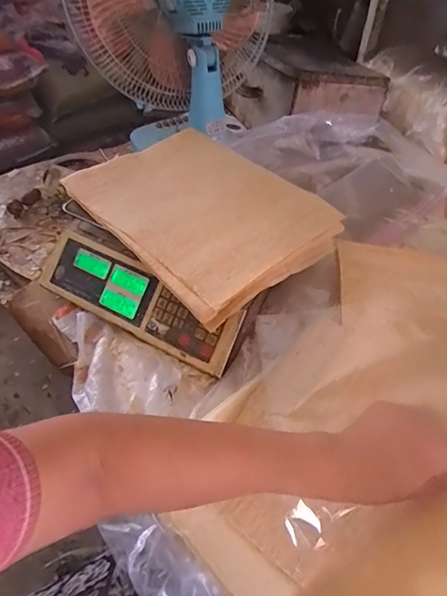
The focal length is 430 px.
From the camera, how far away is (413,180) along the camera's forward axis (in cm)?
93.1

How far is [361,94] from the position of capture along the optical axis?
0.95 meters

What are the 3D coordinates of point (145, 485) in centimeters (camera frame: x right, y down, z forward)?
(-5.9, 13.9, 34.8)

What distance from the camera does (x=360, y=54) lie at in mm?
1047

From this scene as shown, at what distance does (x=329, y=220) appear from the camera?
63.5 cm

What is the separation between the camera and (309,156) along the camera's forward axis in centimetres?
96.9

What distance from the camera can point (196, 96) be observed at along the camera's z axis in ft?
2.69

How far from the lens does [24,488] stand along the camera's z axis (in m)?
0.27

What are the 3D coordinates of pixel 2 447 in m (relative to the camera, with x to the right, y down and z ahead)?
(-0.133, 0.088, 0.278)

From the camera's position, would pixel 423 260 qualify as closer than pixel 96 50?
Yes

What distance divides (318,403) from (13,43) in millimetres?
1512

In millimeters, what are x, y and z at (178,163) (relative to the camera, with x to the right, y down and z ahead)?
(-77, -236, 735)

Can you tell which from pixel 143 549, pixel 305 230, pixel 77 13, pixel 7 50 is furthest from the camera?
pixel 7 50

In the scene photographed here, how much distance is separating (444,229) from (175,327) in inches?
21.32

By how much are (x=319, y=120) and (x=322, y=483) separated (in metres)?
0.82

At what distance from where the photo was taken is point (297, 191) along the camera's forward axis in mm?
669

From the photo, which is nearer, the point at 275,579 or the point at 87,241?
the point at 275,579

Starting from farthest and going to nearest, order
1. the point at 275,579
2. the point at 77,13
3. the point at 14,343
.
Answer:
the point at 14,343 → the point at 77,13 → the point at 275,579

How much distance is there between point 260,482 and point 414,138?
90.9 centimetres

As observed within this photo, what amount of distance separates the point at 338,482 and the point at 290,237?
33.2 cm

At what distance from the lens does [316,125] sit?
0.96 metres

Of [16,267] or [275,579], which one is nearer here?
[275,579]

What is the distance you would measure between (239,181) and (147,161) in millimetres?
178
